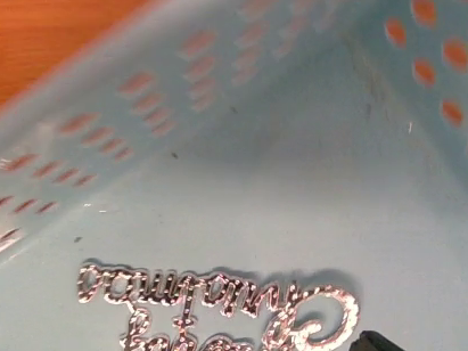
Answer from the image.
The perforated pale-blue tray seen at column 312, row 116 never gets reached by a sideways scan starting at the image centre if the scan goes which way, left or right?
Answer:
Left.
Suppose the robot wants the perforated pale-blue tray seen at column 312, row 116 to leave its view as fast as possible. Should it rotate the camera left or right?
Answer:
Left.
